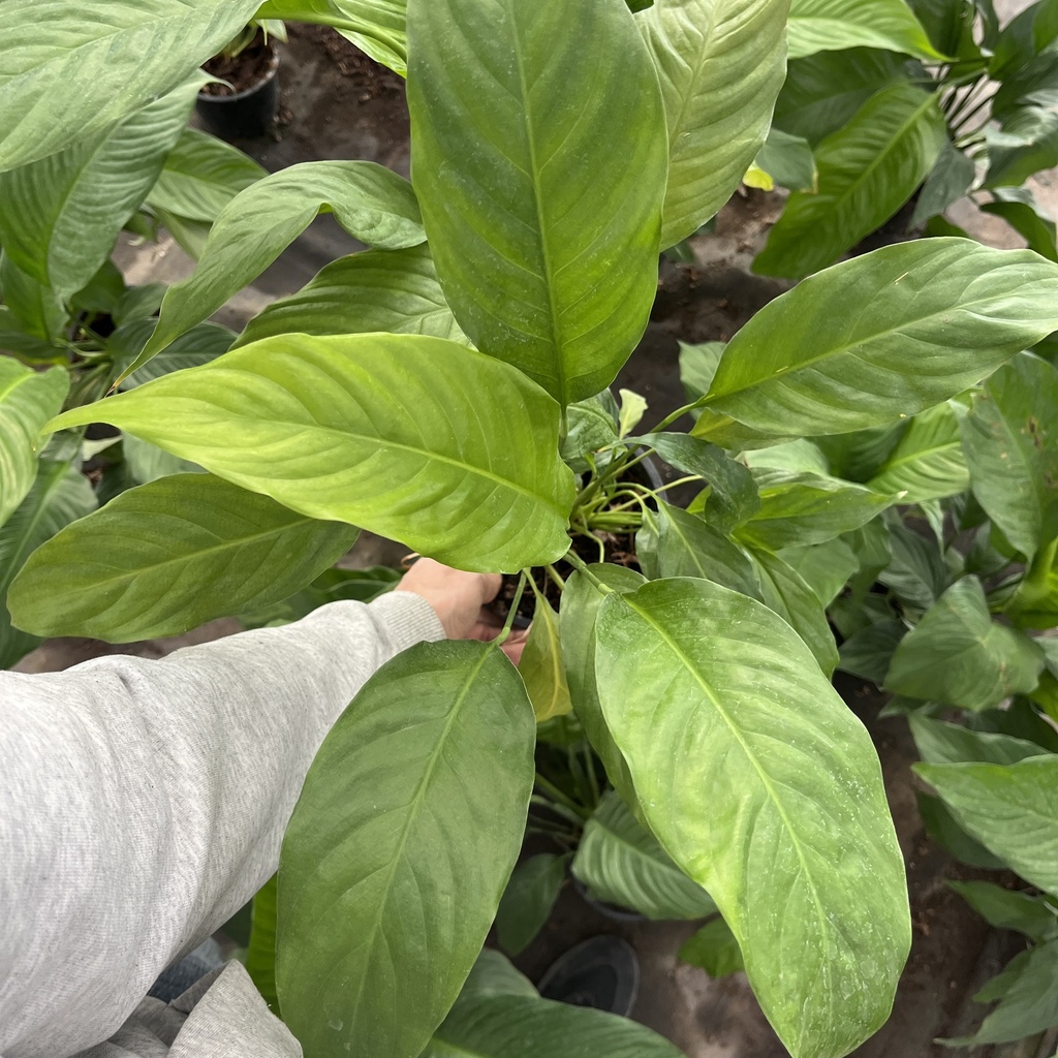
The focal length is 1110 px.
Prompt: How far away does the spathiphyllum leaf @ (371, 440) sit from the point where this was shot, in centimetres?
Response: ~71.3 centimetres.

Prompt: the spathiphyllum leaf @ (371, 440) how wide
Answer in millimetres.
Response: ~123 millimetres.

